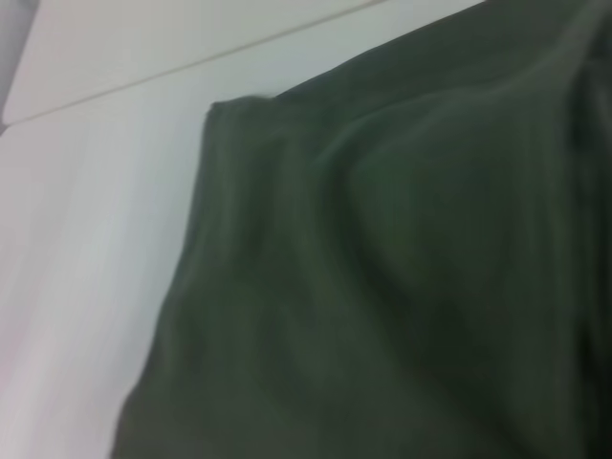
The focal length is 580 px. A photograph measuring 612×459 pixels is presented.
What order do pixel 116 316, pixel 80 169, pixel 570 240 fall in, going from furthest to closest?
pixel 80 169 → pixel 116 316 → pixel 570 240

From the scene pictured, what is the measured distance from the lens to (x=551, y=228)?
0.830 ft

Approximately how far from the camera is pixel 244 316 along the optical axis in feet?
1.156

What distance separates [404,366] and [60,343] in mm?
317

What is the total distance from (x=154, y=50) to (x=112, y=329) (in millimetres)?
264

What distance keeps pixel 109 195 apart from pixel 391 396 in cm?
33.2

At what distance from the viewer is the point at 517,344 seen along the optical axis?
0.246 metres

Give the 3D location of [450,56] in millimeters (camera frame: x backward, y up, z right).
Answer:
(-319, 95, 76)

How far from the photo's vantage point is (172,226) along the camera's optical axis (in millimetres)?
430

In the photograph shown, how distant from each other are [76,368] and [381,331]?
0.270 meters

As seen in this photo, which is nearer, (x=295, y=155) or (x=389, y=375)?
(x=389, y=375)

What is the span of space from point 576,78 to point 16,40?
0.784 metres

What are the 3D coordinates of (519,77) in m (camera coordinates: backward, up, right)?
(-0.288, 0.076, 0.103)

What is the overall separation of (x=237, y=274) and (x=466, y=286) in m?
0.155

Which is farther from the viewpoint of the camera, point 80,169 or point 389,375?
point 80,169

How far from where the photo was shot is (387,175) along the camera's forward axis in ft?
1.043

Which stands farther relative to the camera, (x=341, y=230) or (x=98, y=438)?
(x=98, y=438)

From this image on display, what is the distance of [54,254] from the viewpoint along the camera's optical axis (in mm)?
532

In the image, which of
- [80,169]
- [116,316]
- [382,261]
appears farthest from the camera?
[80,169]

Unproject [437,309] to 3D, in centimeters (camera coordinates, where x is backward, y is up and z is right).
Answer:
(-27.5, -3.7, 6.0)

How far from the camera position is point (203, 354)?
14.32 inches

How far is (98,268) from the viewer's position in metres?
0.475

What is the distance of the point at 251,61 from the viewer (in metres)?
0.436
